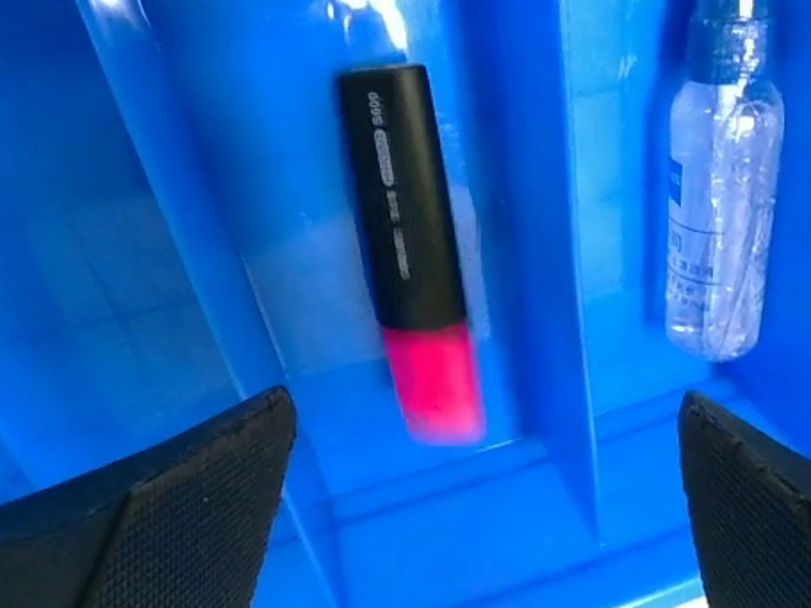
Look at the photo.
- Side of the blue bin located at column 152, row 259 with respect to the end effector: left or right?
- left
- Estimate how much forward motion is left before the fingertips draw even with the blue bin located at column 152, row 259. No need to be exact.
- approximately 0.05 metres
